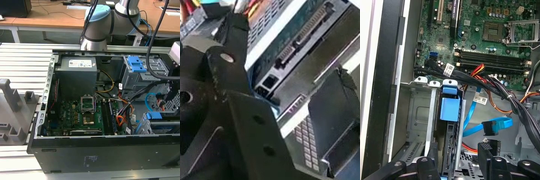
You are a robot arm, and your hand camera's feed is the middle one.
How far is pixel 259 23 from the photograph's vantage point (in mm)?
207

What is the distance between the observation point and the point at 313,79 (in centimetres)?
18.3

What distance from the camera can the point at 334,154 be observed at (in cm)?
12.3

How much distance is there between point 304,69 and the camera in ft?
0.591

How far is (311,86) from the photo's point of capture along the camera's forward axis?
18.6cm

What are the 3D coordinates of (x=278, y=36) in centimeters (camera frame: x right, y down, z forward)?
(0.4, -2.7, 18.2)

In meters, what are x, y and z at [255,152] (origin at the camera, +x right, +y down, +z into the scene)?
(-0.003, 0.013, 0.077)

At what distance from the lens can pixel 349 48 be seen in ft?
0.568

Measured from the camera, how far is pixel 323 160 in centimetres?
12.4

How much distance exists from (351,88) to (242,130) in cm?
7.3

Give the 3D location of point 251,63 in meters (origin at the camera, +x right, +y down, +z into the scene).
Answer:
(-0.009, -0.013, 0.184)

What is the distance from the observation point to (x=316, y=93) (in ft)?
0.506

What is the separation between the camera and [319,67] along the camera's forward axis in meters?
0.179

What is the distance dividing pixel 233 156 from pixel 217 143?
1.2 cm
